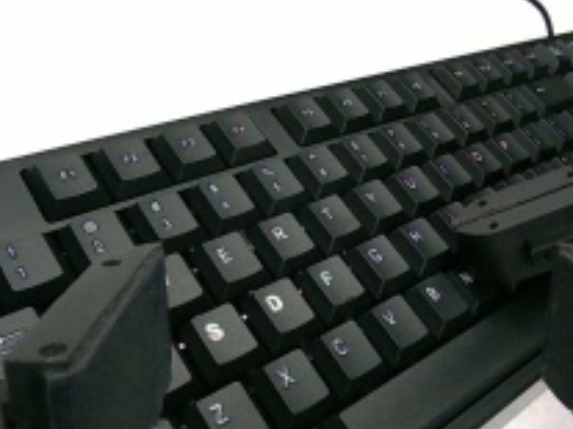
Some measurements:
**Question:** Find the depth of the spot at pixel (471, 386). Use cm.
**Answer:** 16.3

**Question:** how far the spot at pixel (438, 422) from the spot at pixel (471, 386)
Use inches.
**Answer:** 0.6

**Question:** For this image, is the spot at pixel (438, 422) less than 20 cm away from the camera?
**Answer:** Yep

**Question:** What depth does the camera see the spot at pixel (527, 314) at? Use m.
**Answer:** 0.186

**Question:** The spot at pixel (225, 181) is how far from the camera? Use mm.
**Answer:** 180

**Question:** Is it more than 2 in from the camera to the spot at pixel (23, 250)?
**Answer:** Yep

